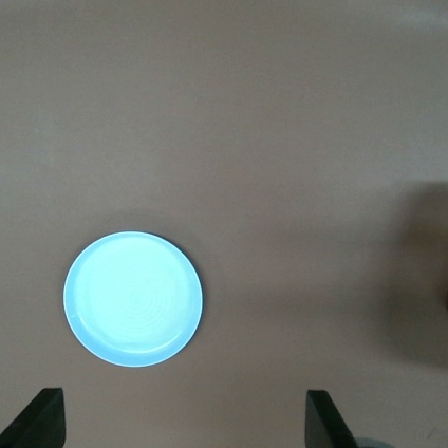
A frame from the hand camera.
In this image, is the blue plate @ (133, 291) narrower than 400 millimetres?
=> Yes
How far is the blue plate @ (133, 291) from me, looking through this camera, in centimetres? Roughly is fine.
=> About 56 centimetres
